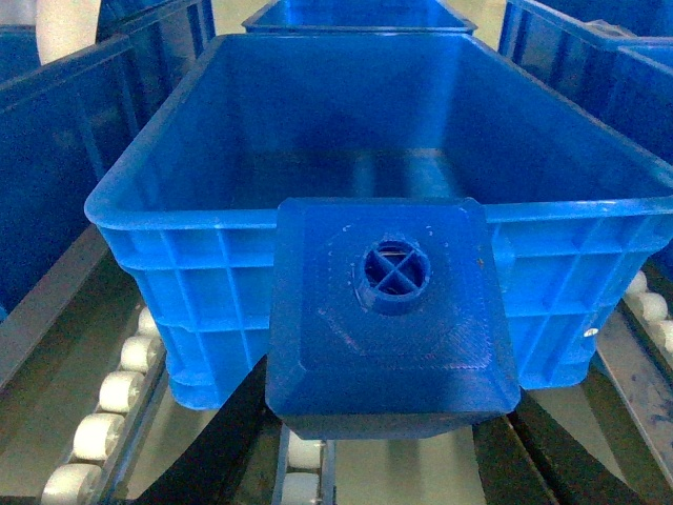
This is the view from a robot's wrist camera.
> How far does the camera sit from the surface at (650, 471)? Answer in a sentence.
Looking through the camera, the surface at (650, 471) is about 25.9 cm away.
> I want to know how far the open blue container seen at (189, 242) is from the camera. Answer in a sentence.
The distance from the camera to the open blue container seen at (189, 242) is 20.3 cm.
